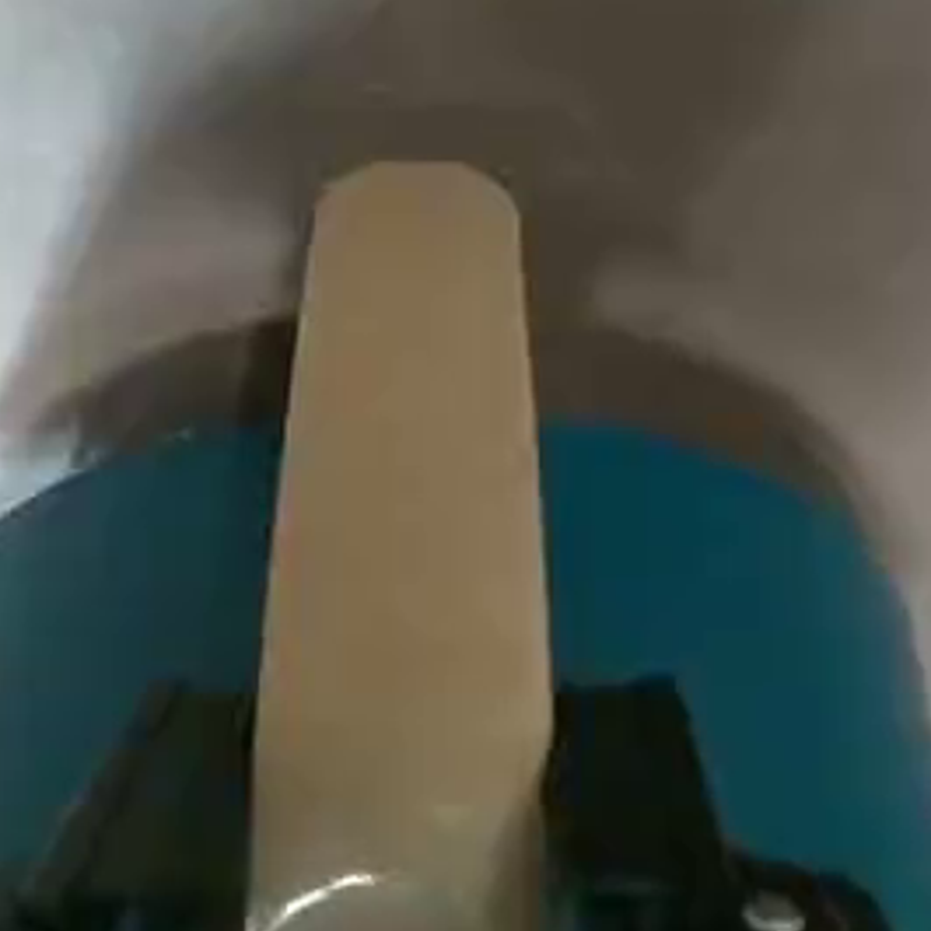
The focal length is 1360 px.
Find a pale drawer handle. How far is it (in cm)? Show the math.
Pixel: (407, 582)
Opposite edges: (269, 593), (545, 596)
Size in pixels = sqrt((545 - 269)**2 + (596 - 593)**2) = 276 px
Actual size ~ 2.8 cm
Distance from the camera = focal length * actual size / size in pixels = 1360 * 2.8 / 276 = 13.8 cm
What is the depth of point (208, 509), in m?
0.225
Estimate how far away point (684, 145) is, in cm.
22.9
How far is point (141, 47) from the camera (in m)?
0.213
